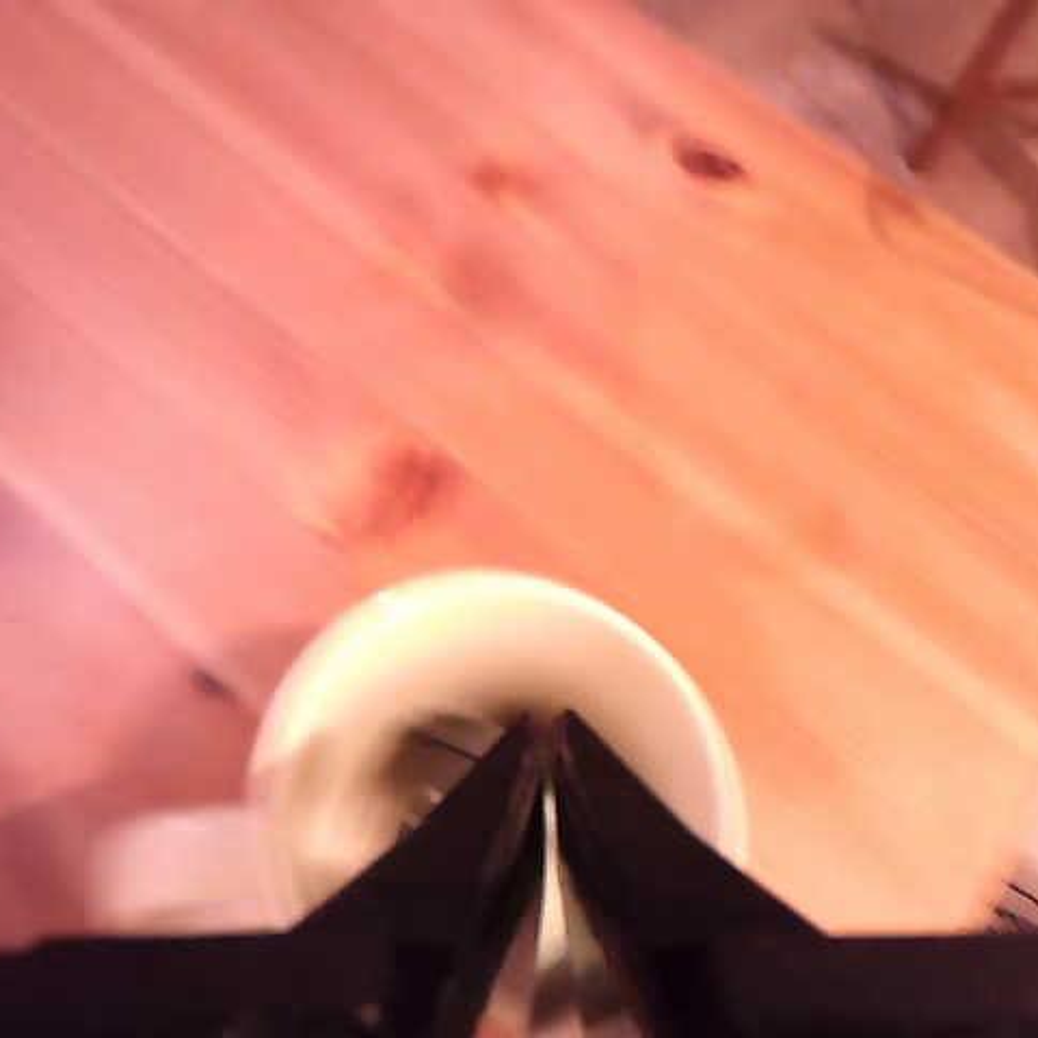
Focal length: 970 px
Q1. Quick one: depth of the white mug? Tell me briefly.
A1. It's about 19.4 cm away.

